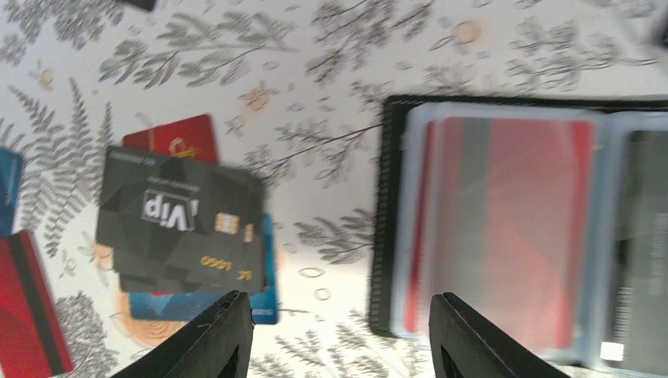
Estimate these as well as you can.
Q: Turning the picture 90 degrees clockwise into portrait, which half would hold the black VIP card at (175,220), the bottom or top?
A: top
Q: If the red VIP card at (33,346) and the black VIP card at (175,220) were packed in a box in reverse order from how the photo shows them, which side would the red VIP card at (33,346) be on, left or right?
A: right
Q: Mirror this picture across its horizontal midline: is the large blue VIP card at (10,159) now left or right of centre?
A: left
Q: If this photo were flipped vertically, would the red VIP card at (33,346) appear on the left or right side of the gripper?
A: left
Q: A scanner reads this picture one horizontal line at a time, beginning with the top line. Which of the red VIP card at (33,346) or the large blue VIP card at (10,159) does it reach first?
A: the large blue VIP card
